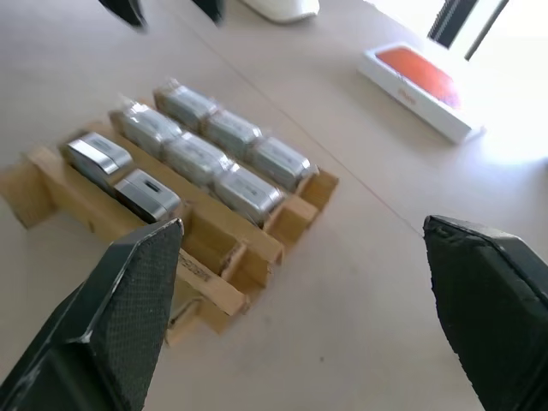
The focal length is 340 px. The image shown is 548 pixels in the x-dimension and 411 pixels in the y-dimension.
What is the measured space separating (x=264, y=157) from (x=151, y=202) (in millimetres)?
93

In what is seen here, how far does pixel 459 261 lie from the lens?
8.0 cm

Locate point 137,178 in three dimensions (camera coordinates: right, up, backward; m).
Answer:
(-0.090, 0.017, -0.229)

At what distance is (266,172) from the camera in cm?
26.5

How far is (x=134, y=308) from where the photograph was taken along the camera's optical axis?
0.225 feet

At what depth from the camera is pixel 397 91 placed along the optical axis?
427 mm

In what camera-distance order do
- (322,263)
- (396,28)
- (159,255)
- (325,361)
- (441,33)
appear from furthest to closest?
(441,33), (396,28), (322,263), (325,361), (159,255)

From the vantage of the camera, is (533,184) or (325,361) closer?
(325,361)

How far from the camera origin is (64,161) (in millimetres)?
238

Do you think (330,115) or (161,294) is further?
(330,115)

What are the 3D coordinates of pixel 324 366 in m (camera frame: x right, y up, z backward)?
(0.035, -0.103, -0.214)

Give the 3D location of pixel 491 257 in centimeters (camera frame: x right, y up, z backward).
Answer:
(4.6, -1.1, -6.9)

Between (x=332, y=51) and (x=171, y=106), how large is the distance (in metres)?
0.295

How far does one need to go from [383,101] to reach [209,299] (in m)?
0.350

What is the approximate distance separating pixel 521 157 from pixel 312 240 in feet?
1.021

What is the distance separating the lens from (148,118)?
262 mm

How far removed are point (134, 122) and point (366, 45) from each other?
0.399 meters

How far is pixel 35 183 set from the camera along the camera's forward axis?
0.227 m

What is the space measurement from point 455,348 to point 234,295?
0.447 ft

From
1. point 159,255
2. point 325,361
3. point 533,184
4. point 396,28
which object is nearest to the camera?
point 159,255

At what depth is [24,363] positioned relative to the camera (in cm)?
5.4

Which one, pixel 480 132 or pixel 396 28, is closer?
pixel 480 132

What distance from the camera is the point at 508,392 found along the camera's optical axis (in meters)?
0.064
